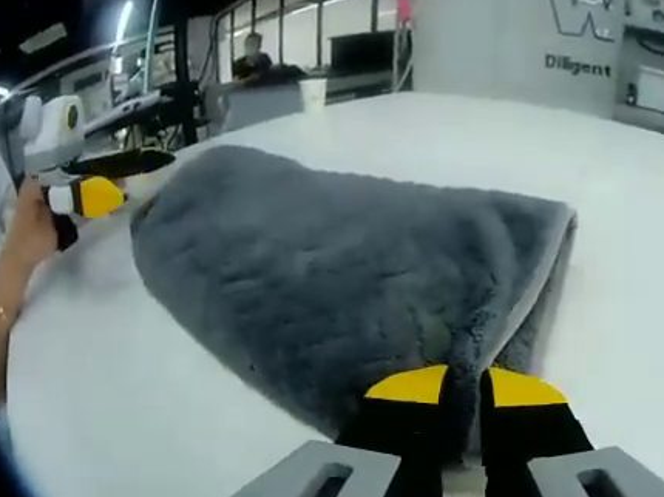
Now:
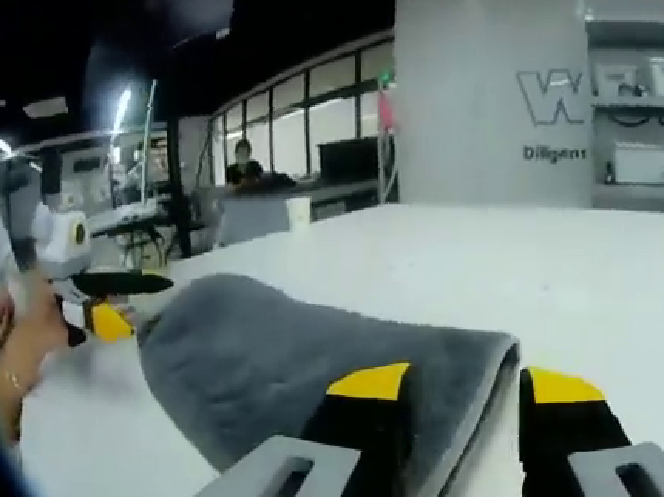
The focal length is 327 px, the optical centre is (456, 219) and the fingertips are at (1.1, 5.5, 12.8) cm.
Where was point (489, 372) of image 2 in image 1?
[551, 244]
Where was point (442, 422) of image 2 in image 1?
[496, 296]
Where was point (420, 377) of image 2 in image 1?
[469, 246]
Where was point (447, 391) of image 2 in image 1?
[501, 260]
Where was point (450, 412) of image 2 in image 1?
[505, 286]
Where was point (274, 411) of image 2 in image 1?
[303, 285]
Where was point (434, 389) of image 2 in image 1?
[486, 258]
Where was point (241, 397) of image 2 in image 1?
[261, 274]
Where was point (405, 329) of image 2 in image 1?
[448, 193]
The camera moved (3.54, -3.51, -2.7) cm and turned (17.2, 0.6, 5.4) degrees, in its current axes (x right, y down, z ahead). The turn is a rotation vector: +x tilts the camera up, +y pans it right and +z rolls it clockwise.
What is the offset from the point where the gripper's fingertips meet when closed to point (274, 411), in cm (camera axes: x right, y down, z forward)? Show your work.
In image 1: (303, 285)
Lens distortion: too large to triangulate
Depth by eye ≈ 15.2 cm
Right of the camera ≈ -11.2 cm
Down from the camera ≈ 11.8 cm
From the fingertips = (right, down, depth) - fingertips = (-11.2, 11.8, 15.2) - (1.1, 5.5, 12.8) = (-12.3, 6.3, 2.4) cm
Between the fingers? no
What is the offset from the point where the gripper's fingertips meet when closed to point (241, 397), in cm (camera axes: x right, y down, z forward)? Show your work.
In image 1: (261, 274)
Lens distortion: too large to triangulate
Depth by eye ≈ 16.0 cm
Right of the camera ≈ -14.4 cm
Down from the camera ≈ 12.0 cm
From the fingertips = (right, down, depth) - fingertips = (-14.4, 12.0, 16.0) - (1.1, 5.5, 12.8) = (-15.5, 6.5, 3.2) cm
Between the fingers? no
